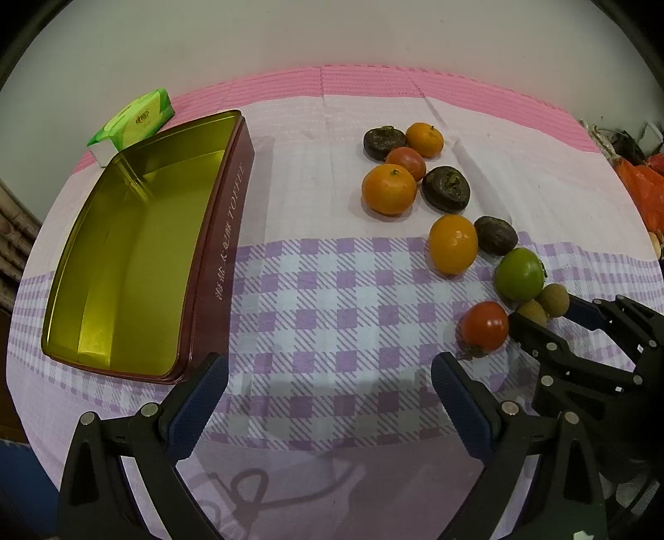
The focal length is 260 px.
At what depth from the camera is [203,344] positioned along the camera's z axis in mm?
120

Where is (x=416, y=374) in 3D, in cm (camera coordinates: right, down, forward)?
(5.1, 5.4, 13.9)

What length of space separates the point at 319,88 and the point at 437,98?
0.174 metres

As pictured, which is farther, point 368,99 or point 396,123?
point 368,99

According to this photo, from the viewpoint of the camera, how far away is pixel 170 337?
15.2cm

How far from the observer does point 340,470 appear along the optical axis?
4.61 inches

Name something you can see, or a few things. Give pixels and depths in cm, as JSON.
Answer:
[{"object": "toffee tin", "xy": [124, 249], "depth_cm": 18.8}]

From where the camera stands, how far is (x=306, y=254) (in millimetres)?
175

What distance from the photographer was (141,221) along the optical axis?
202 millimetres

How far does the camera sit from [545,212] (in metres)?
0.188

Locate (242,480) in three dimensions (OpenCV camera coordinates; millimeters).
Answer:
(-53, 119, 114)

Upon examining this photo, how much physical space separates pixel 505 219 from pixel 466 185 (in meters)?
0.044

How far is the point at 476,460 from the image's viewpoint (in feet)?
0.366

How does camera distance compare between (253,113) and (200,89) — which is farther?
(200,89)

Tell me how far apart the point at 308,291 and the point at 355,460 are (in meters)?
0.108

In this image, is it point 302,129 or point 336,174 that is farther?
point 302,129

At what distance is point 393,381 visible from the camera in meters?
0.138

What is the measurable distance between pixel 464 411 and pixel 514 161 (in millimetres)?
294
